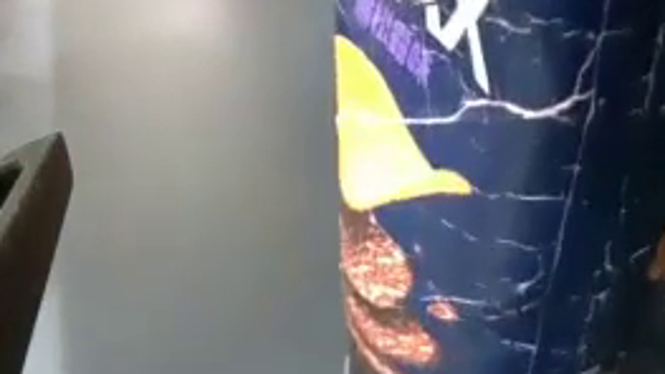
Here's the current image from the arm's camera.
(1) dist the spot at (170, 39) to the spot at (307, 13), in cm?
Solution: 6.1
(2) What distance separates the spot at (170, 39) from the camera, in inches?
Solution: 14.1
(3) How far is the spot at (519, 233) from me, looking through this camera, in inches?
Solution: 4.8
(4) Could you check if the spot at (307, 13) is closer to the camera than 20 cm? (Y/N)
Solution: N.
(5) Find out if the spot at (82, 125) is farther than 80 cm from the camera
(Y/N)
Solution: N.
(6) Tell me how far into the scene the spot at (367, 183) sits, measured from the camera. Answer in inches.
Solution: 5.4
